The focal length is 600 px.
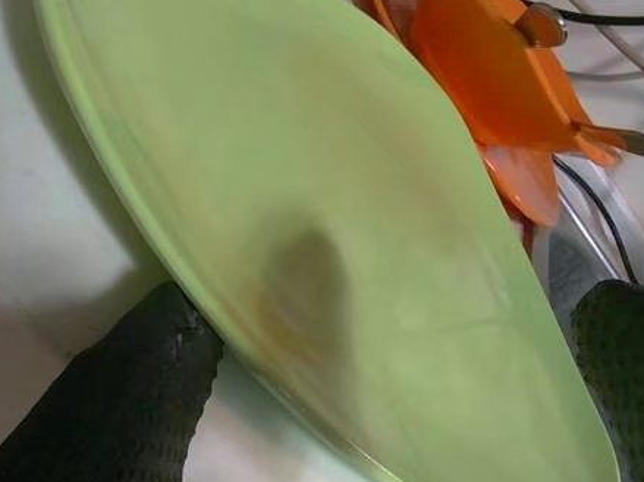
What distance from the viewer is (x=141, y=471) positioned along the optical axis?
6.8 centimetres

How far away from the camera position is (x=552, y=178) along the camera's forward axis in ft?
1.516

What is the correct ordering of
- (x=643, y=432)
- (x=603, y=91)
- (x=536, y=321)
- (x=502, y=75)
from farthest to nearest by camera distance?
(x=603, y=91) > (x=502, y=75) > (x=536, y=321) > (x=643, y=432)

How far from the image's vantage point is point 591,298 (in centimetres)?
9.5

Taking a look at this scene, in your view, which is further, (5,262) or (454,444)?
(454,444)

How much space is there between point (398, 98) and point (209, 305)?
20.2 centimetres

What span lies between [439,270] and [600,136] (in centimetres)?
15.7

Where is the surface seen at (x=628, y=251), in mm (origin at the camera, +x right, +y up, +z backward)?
(320, -11, -601)

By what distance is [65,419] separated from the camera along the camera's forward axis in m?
0.064

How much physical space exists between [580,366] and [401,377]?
0.062 metres

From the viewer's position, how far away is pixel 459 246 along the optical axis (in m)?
0.240

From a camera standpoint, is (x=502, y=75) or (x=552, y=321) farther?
(x=502, y=75)

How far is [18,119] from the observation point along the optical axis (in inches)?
4.86

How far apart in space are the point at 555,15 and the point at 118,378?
273 mm

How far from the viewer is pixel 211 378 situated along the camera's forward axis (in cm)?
9.7

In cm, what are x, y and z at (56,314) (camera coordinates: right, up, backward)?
(-4.8, -1.3, -10.8)

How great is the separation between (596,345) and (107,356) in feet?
0.241

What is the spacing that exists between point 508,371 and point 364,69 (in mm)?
142

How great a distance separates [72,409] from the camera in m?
0.065

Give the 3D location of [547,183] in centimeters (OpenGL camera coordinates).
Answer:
(17.1, 4.3, -44.4)

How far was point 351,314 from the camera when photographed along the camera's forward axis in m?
0.149

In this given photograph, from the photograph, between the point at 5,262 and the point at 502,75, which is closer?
the point at 5,262

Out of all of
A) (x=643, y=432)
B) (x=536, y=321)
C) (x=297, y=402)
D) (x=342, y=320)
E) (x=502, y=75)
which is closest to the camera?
(x=643, y=432)
